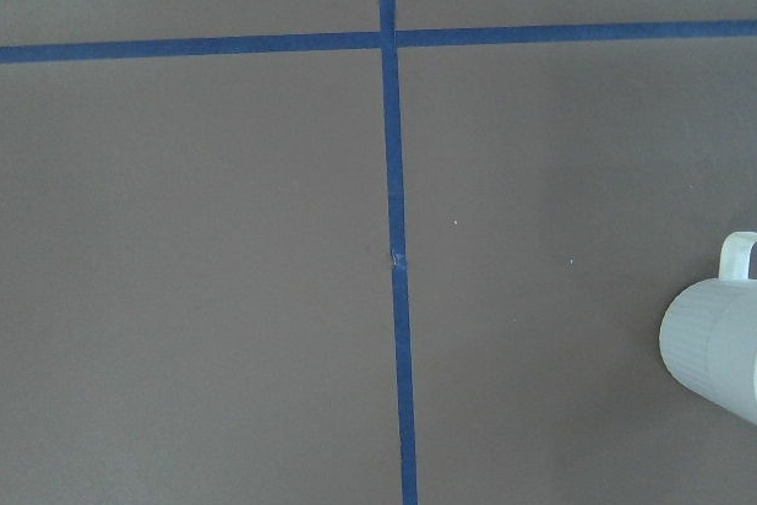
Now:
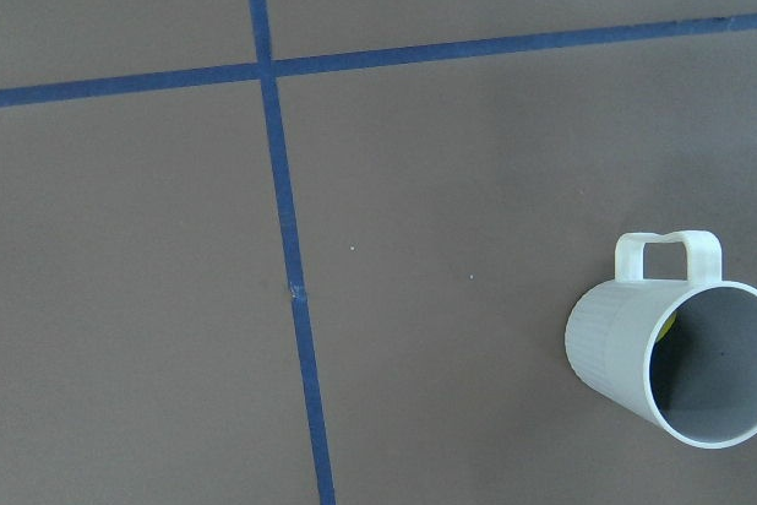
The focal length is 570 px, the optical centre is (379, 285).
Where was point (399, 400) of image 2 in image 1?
[487, 376]
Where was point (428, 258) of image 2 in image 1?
[529, 238]
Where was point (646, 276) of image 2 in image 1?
[751, 276]
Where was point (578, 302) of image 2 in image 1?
[677, 297]
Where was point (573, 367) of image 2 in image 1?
[667, 362]
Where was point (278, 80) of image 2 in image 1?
[399, 50]
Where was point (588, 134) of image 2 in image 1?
[705, 127]
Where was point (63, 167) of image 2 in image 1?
[190, 121]
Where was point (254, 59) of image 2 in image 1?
[376, 28]
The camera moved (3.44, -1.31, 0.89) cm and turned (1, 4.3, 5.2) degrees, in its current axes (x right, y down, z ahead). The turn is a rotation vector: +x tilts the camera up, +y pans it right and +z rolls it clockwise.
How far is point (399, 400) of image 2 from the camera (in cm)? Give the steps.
Match in image 1: (487, 376)
Lens distortion: small
Corrected for the turn = (487, 376) rotated by (-1, -4.3, -5.2) degrees = (452, 377)
Disparity in x = 452 - 399 = 53 px
Pixels from centre = 452 - 379 = 73 px
Depth = (focal length · move right - pixels from centre · move ahead) / disparity = (570 · 3.44 - 73 · 0.89) / 53 = (1960.8 - 64.97) / 53 = 1895.83 / 53 = 35.8 cm
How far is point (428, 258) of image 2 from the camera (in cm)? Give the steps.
Match in image 1: (529, 238)
Lens distortion: small
Corrected for the turn = (529, 238) rotated by (-1, -4.3, -5.2) degrees = (480, 237)
Disparity in x = 480 - 428 = 52 px
Pixels from centre = 480 - 379 = 101 px
Depth = (focal length · move right - pixels from centre · move ahead) / disparity = (570 · 3.44 - 101 · 0.89) / 52 = (1960.8 - 89.89) / 52 = 1870.91 / 52 = 36.0 cm
